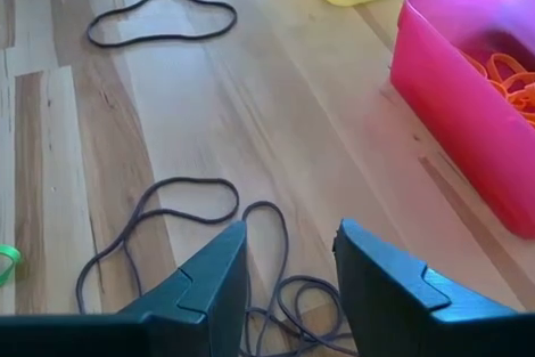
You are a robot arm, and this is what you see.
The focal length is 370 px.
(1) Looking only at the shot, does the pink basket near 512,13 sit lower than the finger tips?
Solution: No.
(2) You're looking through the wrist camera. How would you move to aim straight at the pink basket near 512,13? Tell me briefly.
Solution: The offset is 195mm right and 73mm up.
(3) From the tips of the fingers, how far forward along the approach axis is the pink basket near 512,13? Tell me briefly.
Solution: About 232mm, forward only.
